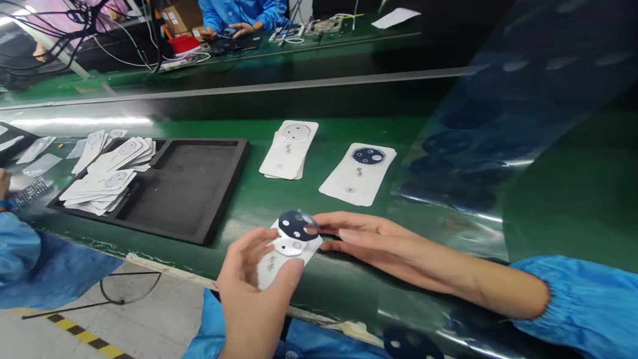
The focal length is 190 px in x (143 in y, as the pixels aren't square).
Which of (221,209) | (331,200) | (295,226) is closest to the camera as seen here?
(295,226)

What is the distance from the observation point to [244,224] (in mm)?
319

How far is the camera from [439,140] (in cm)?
33.9

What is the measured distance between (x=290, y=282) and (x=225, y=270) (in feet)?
0.217

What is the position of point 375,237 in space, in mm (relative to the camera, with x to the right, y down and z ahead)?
(50, 74, 225)

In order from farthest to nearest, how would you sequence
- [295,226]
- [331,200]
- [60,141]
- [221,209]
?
[60,141], [331,200], [221,209], [295,226]

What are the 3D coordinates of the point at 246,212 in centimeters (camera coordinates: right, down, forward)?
(-12.5, 8.1, 33.4)

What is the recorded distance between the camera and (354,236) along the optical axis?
215 mm

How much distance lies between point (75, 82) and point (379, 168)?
186.9 centimetres

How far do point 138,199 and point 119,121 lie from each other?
1.772 feet

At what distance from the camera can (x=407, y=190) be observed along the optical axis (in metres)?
0.385

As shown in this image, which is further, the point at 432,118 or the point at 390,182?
the point at 390,182

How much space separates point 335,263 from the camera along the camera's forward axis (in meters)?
0.301

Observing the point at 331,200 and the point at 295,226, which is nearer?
the point at 295,226

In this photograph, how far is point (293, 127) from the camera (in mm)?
412

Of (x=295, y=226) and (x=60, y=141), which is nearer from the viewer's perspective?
(x=295, y=226)

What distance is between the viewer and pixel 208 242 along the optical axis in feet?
0.945

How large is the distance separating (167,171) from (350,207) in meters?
0.399

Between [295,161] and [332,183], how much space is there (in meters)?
0.087

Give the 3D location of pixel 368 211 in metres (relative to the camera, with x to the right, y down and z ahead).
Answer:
(0.072, 0.067, 0.364)

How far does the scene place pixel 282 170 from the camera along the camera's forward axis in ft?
1.247

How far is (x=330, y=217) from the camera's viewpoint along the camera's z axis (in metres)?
0.246

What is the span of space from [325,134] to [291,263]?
379 millimetres
